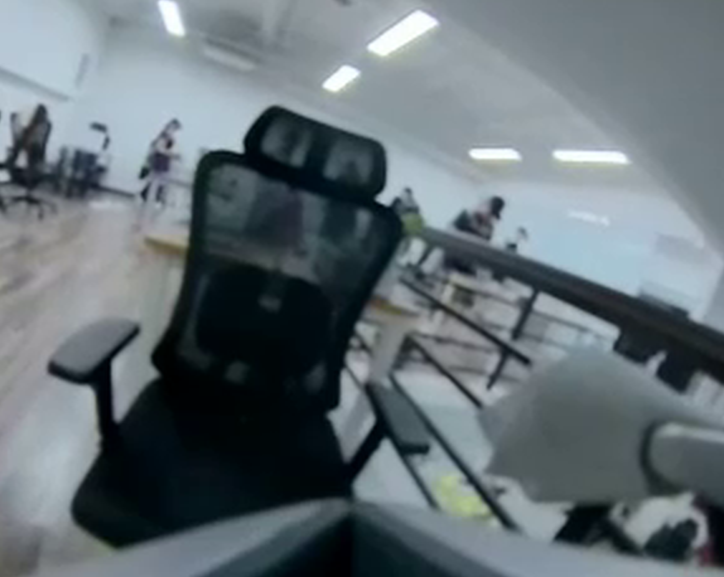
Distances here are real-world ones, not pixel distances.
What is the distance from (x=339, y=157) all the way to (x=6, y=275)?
7.632 ft

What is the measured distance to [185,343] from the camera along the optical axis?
0.814m

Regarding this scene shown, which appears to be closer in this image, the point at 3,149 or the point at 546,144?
the point at 3,149

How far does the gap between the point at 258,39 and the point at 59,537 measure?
6470mm

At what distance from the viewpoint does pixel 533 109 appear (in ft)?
15.264

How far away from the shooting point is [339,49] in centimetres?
498.0

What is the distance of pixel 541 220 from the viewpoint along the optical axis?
5.690 meters

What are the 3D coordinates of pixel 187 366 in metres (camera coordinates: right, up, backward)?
(-0.409, -0.181, -0.825)

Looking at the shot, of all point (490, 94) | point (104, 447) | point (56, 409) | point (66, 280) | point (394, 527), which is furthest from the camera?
point (490, 94)

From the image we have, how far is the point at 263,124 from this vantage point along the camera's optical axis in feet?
2.730

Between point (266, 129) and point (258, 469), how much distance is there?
74.5cm

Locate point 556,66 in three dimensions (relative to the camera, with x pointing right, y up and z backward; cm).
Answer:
(115.1, 132.6, -197.4)

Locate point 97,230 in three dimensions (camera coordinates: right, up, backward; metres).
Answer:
(-2.690, 0.635, -3.367)

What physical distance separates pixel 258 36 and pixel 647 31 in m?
5.447

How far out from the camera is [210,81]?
5359 mm

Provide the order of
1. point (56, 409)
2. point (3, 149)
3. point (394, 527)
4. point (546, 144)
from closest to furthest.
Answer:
point (394, 527) < point (56, 409) < point (3, 149) < point (546, 144)

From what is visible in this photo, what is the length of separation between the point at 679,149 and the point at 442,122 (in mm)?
4181

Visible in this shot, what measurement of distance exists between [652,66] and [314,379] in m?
2.271

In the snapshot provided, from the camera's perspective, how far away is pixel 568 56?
1833 mm

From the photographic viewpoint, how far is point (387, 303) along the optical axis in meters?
1.100

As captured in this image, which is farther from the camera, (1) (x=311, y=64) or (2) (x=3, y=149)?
(1) (x=311, y=64)

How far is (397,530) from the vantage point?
3.35 inches

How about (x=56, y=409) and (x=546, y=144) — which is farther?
(x=546, y=144)
